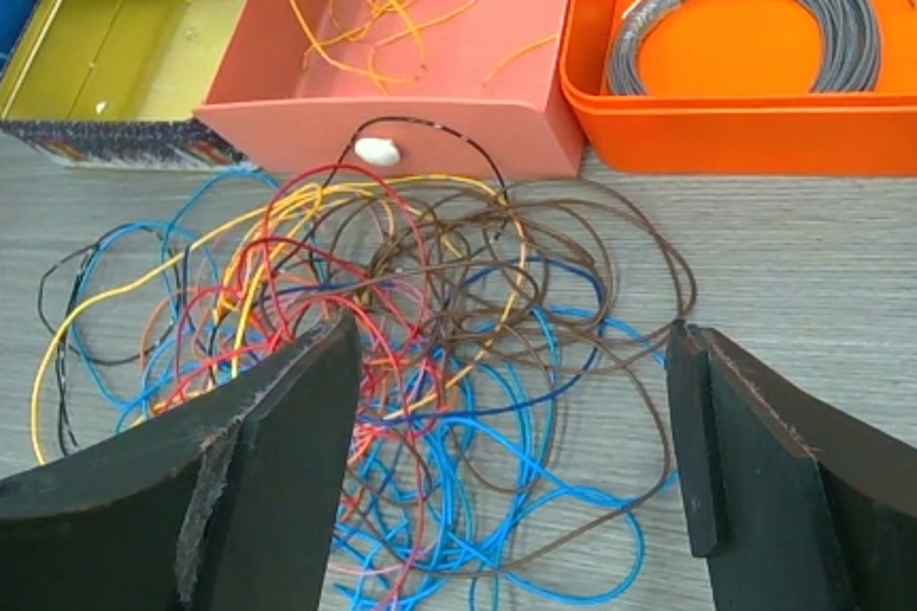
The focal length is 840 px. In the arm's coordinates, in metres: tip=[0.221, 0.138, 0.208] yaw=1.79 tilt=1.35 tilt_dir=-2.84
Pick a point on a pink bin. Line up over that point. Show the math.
Pink bin: pixel (479, 77)
Spot straight below the gripper: (701, 513)
Error right in the picture ≈ -0.096 m
Error up in the picture ≈ 0.223 m
Picture right, in the arm's axes = (cos(yaw), sin(yaw)) = (cos(1.79), sin(1.79)) = (-0.217, 0.976)
Picture up, in the arm's axes = (-sin(yaw), cos(yaw)) = (-0.976, -0.217)
Move = error right × picture right + error up × picture up = -0.096 × (-0.217, 0.976) + 0.223 × (-0.976, -0.217) = (-0.197, -0.142) m
Target = tip + move = (0.221, 0.138) + (-0.197, -0.142) = (0.024, -0.004) m
Length of the move = √((-0.197)² + (-0.142)²) = 0.243 m
Lined up to begin with (within 0.02 m)? 0.243 ≥ 0.02, so no
